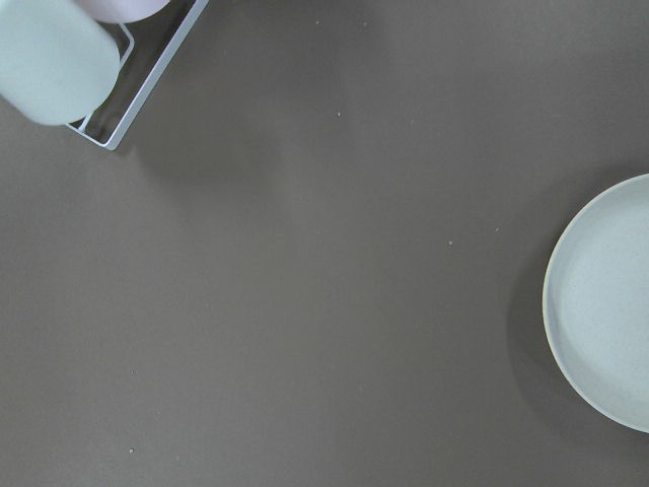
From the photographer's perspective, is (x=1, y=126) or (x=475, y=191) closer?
(x=475, y=191)

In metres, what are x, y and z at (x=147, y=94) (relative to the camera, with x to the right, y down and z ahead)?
(-0.157, -0.134, 0.418)

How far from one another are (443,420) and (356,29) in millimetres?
342

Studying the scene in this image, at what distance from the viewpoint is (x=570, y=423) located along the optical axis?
0.385 m

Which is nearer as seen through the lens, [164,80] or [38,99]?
[38,99]

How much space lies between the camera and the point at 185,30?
417 mm

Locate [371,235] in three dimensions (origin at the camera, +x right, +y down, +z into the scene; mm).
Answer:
(40, -9, 402)

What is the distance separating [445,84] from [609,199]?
164 mm

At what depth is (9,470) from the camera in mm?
406

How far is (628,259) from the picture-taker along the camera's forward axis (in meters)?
0.385

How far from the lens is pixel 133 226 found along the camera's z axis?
0.413m

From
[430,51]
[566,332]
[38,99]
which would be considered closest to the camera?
[38,99]

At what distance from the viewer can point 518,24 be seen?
407 millimetres

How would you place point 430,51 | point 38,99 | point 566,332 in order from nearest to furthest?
point 38,99
point 566,332
point 430,51

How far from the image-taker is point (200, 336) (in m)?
0.404

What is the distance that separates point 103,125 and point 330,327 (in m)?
0.264

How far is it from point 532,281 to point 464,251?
2.41 inches

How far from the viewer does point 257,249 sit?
0.406 m

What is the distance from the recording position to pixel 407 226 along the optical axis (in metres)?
0.401

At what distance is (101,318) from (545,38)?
45.3 cm

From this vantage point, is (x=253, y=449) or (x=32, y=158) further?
(x=32, y=158)

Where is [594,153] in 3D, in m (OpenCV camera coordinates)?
(0.227, -0.078, 0.397)

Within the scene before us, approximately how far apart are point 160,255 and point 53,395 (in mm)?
153
